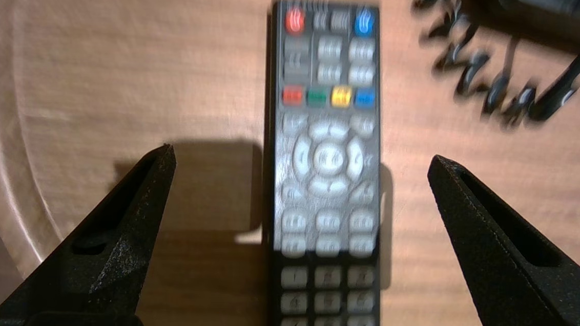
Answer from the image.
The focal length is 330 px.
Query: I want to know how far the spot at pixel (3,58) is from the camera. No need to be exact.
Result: 14 centimetres
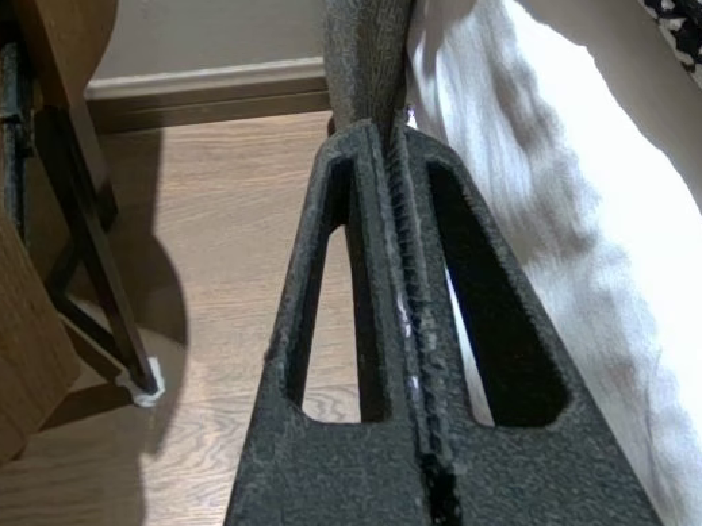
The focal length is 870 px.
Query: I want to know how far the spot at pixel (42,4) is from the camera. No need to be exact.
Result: 43 centimetres
